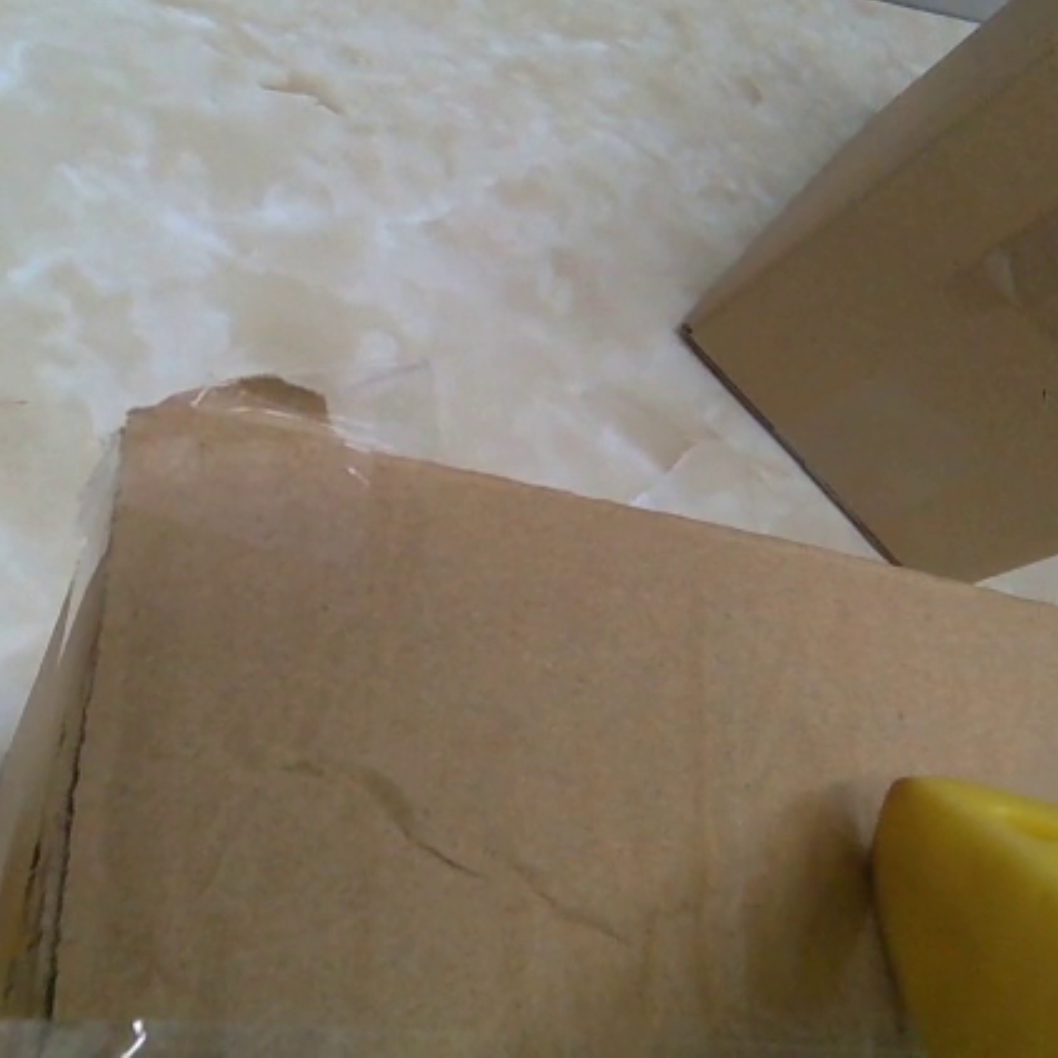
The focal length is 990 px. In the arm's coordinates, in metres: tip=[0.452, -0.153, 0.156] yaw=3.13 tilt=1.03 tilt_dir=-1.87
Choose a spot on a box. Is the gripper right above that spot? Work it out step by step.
Box: pixel (968, 329)
Going straight down, the gripper lands at: (413, 824)
Gap right in the picture ≈ 0.202 m
Gap up in the picture ≈ 0.157 m
Picture right, in the arm's axes = (cos(yaw), sin(yaw)) = (cos(3.13), sin(3.13)) = (-1.000, 0.012)
Picture up, in the arm's axes = (-sin(yaw), cos(yaw)) = (-0.012, -1.000)
Move = gap right × picture right + gap up × picture up = 0.202 × (-1.000, 0.012) + 0.157 × (-0.012, -1.000) = (-0.204, -0.155) m
Goal = tip + move = (0.452, -0.153) + (-0.204, -0.155) = (0.248, -0.308) m
Length of the move = √((-0.204)² + (-0.155)²) = 0.256 m
Lined up (within 0.02 m)? 0.256 ≥ 0.02, so no
